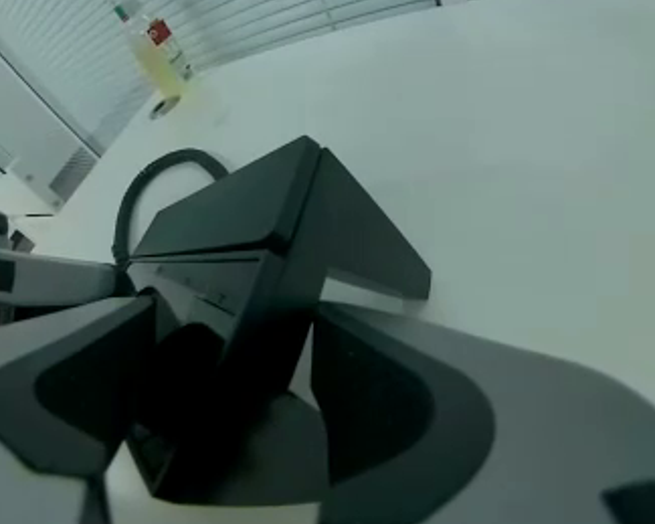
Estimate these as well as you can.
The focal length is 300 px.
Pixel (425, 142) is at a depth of 21.7 centimetres.
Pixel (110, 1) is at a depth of 24.9 centimetres.
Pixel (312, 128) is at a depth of 26.1 centimetres.
